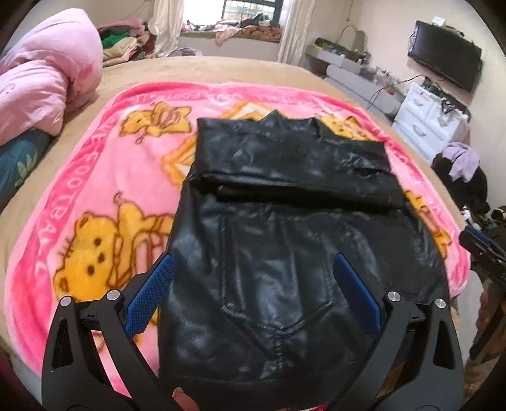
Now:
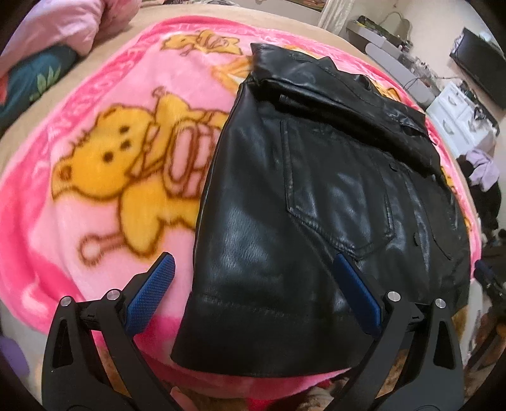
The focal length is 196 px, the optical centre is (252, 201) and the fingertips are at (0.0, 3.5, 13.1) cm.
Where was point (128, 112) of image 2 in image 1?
[98, 222]
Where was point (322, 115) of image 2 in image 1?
[261, 195]
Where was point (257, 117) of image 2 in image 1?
[196, 219]
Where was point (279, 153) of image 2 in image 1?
[216, 253]
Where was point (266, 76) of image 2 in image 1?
[204, 169]
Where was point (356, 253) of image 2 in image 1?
[284, 332]
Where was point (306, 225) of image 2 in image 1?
[235, 318]
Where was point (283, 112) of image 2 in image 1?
[224, 202]
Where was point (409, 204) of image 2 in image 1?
[357, 261]
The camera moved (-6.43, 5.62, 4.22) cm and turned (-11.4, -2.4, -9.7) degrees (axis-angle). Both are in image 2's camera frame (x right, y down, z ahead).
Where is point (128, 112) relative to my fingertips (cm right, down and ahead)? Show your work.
Match in image 1: (98, 222)
Lens distortion: too large to triangulate
Depth by eye ≈ 18.1 cm
Right of the camera ≈ -14.8 cm
Down from the camera ≈ -10.7 cm
From the fingertips = (right, down, depth) - fingertips = (-14.8, -10.7, 18.1) - (0.0, 3.5, 13.1) = (-14.8, -14.2, 5.0) cm
Between the fingers? no
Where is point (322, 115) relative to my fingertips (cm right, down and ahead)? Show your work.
Match in image 1: (261, 195)
Lens distortion: too large to triangulate
Depth by eye ≈ 23.5 cm
Right of the camera ≈ 9.6 cm
Down from the camera ≈ -11.8 cm
From the fingertips = (right, down, depth) - fingertips = (9.6, -11.8, 23.5) - (0.0, 3.5, 13.1) = (9.6, -15.3, 10.4) cm
Between the fingers? no
